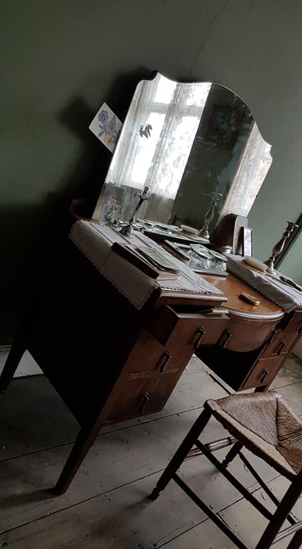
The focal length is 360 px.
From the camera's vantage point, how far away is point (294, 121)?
7.25 ft

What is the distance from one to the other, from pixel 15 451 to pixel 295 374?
234cm

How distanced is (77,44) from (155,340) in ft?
3.48

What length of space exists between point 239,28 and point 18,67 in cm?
107

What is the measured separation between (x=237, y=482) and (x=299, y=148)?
202 centimetres

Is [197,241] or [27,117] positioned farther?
[197,241]

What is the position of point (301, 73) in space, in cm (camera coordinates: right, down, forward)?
(85, -113, 206)

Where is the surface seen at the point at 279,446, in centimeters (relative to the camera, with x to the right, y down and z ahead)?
(45, 60, 128)

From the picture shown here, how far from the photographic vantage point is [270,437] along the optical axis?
1291 mm

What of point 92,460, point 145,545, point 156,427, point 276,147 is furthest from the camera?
point 276,147

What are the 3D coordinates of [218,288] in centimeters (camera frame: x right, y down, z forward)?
(27, 6, 147)

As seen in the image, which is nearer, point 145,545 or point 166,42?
point 145,545

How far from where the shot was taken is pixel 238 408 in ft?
4.27

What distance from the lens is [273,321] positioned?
147 centimetres

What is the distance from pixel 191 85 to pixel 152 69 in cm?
21

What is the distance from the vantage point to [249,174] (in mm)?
2088

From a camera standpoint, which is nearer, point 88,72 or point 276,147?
point 88,72

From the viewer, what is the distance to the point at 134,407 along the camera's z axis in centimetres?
133

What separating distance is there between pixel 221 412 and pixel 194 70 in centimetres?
143

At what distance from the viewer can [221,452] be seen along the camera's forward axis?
1820 millimetres

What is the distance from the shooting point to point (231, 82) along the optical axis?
1.78 m

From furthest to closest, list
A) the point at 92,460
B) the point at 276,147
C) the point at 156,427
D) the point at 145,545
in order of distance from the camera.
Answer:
the point at 276,147, the point at 156,427, the point at 92,460, the point at 145,545

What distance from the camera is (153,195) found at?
166 centimetres
